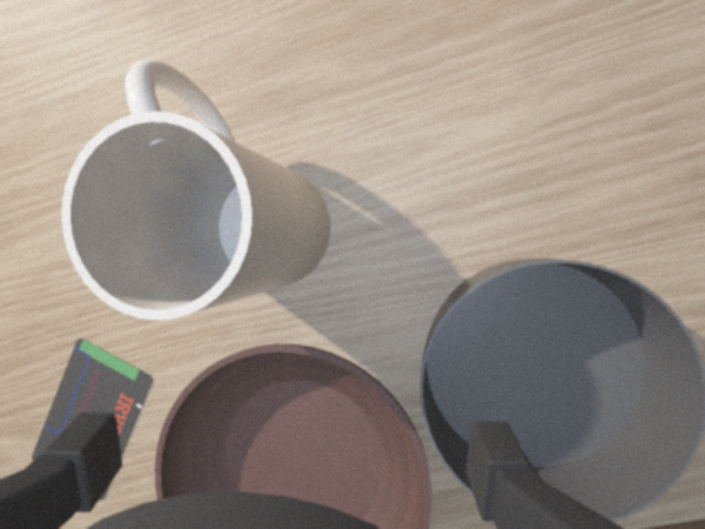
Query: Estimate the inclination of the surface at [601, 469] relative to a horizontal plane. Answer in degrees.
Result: 88 deg.
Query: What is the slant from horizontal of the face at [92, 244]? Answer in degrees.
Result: 90 deg.
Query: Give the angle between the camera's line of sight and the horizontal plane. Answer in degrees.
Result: 80 deg.
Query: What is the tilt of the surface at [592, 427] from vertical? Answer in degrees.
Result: 90 deg.
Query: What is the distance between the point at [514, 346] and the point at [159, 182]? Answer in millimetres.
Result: 182 mm.
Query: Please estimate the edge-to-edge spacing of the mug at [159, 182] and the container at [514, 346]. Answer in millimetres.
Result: 66 mm.
